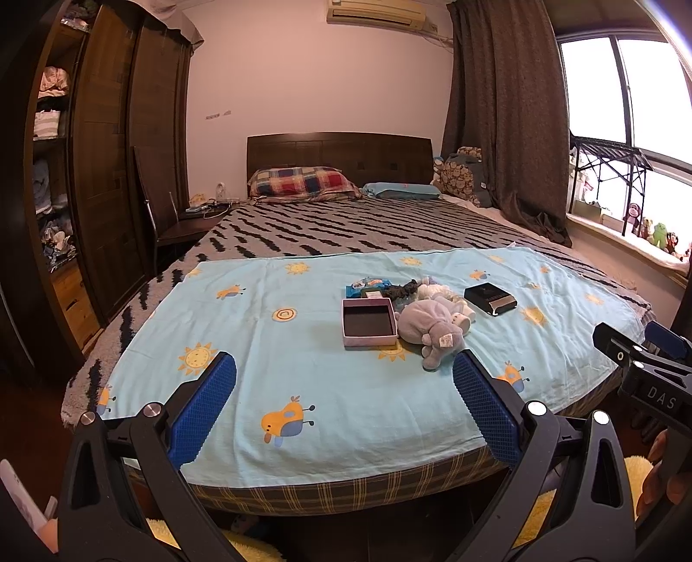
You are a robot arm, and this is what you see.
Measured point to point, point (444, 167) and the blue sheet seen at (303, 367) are 80 inches apart.
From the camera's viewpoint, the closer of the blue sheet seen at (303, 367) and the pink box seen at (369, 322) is the blue sheet.
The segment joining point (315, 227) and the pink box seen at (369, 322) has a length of 29 inches.
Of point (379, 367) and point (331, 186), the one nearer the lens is point (379, 367).
